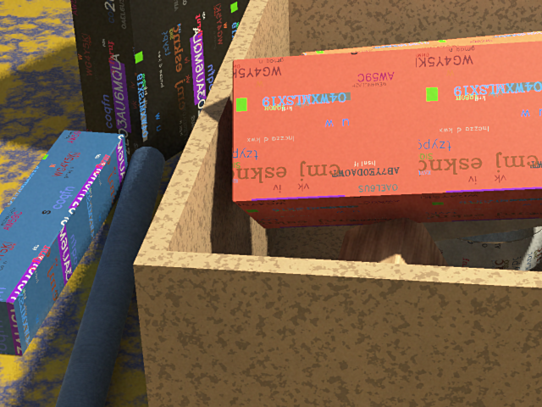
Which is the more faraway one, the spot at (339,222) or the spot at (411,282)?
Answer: The spot at (339,222), it's more distant.
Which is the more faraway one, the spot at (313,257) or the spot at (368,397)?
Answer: The spot at (313,257), it's more distant.
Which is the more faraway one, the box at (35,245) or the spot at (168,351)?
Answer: The box at (35,245), it's more distant.
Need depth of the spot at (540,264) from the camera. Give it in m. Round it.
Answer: I'd estimate 0.73 m.
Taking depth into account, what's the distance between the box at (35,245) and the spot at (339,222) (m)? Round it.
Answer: About 0.21 m, straight-line.
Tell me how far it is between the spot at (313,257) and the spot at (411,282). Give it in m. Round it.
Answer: About 0.32 m, straight-line.
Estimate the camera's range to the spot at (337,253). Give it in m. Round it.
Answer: Maybe 0.75 m.
